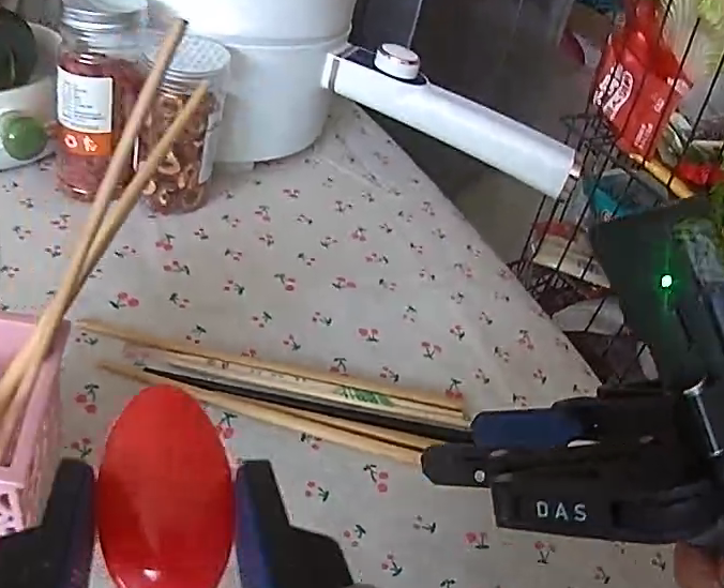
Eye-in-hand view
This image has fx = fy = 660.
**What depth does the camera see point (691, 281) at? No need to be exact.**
Estimated at 7 in.

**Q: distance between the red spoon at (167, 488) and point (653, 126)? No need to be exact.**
21 in or so.

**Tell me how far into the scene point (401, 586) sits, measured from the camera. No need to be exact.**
Its depth is about 12 in.

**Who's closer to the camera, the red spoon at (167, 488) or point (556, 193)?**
It looks like the red spoon at (167, 488) is nearer.

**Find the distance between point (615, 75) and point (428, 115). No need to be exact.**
~8 in

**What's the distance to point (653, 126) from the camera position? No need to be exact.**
21 in from the camera.

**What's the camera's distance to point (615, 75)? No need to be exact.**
It's about 21 in away.

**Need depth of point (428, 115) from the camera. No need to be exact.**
About 19 in from the camera.

